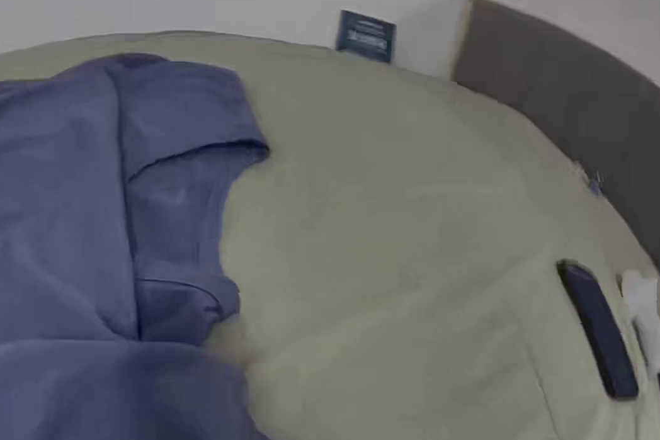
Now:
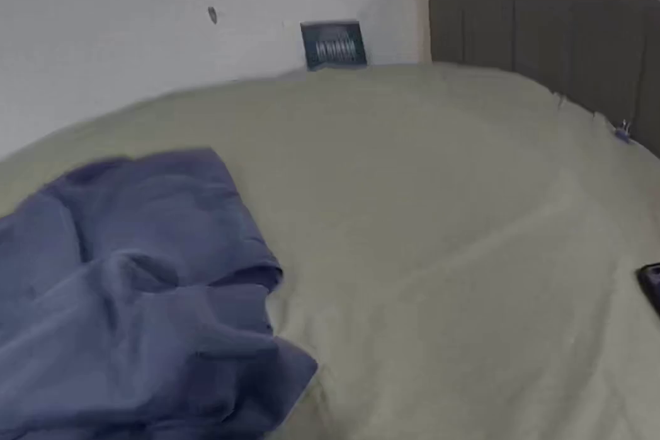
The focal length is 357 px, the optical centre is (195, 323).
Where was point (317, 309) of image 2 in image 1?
[294, 168]
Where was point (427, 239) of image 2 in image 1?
[384, 163]
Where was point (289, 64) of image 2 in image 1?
[320, 41]
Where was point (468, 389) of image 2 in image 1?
[390, 235]
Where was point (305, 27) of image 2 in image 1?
[346, 13]
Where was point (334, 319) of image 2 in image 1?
[304, 175]
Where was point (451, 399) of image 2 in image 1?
[376, 235]
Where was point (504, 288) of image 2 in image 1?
[433, 204]
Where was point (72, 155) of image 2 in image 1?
[110, 51]
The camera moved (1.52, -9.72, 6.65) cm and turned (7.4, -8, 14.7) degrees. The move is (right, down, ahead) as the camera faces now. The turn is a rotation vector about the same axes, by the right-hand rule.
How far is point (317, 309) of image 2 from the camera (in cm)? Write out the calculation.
Same point in image 1: (294, 168)
Lens distortion: too large to triangulate
Depth by eye ≈ 18.5 cm
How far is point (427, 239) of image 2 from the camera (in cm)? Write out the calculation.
Same point in image 1: (384, 163)
Lens distortion: too large to triangulate
Depth by eye ≈ 20.2 cm
